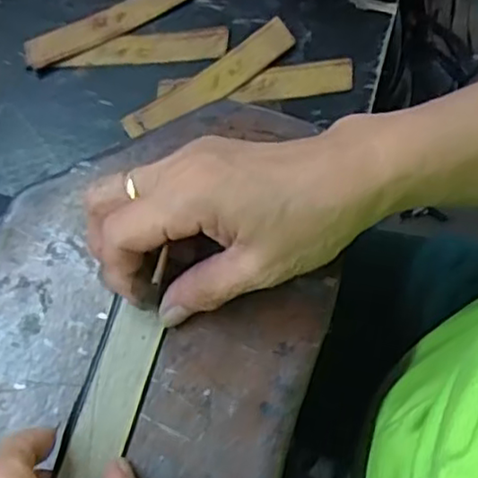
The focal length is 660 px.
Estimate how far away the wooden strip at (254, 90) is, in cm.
40.0
